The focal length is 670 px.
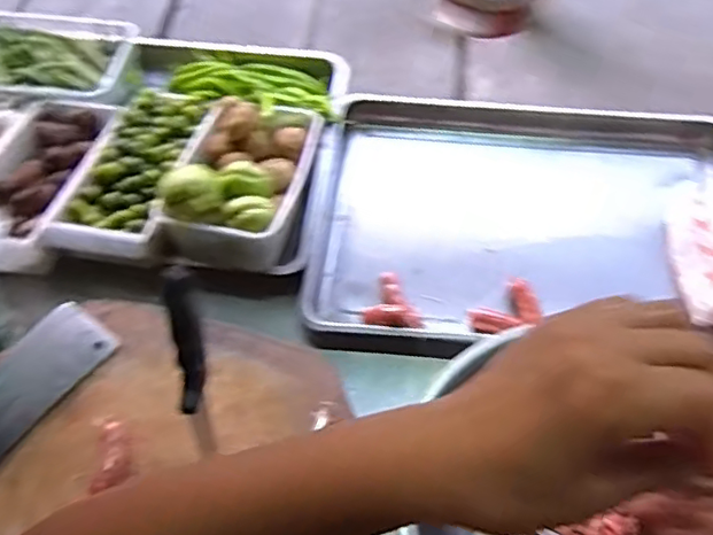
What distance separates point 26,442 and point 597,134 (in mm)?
844

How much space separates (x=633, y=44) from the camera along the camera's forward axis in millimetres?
2122

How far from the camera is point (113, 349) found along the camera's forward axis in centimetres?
78.2

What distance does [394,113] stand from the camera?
1018 millimetres

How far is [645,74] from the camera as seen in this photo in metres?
2.160

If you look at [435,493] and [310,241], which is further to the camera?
[310,241]

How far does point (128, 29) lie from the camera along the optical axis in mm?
1049

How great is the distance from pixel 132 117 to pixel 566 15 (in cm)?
161.4

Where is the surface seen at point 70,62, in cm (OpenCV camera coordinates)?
(-41.2, -29.6, 104.1)

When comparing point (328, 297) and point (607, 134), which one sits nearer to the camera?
point (328, 297)

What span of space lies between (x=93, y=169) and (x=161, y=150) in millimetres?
87

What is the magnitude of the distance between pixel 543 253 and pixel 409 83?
4.378 ft

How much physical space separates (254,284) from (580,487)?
69.1 cm

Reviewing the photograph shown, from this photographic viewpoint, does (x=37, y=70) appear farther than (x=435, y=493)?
Yes

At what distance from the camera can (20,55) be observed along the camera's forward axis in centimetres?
102.7

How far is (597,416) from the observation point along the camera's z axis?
0.750 ft

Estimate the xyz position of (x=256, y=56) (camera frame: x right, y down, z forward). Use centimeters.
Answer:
(-15.1, -32.6, 108.6)

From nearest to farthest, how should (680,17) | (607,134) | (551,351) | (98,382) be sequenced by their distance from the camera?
(551,351), (98,382), (607,134), (680,17)

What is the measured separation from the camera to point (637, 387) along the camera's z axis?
0.737 ft

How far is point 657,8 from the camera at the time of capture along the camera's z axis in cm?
206.8

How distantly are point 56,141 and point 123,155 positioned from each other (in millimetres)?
113

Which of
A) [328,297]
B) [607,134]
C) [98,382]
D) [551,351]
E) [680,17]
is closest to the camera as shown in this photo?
[551,351]

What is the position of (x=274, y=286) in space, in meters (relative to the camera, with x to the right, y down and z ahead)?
(-0.105, 0.027, 0.903)
